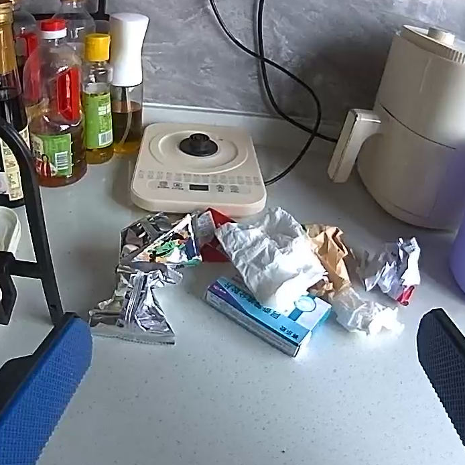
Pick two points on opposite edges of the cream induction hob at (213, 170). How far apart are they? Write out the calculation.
True span ≈ 17.2 cm
Endpoints: (135, 164), (261, 174)
Apparent span = √((261 − 135)² + (174 − 164)²) = 126 px
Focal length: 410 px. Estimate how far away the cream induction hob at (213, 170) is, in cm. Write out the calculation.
Depth = focal length × true span ÷ apparent span = 410 × 17.2 ÷ 126 = 56.0 cm
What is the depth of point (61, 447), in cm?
24.4
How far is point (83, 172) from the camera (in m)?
0.544
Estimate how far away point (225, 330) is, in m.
0.372
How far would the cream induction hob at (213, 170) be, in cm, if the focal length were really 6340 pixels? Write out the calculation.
Depth = focal length × true span ÷ apparent span = 6340 × 17.2 ÷ 126 = 865.5 cm
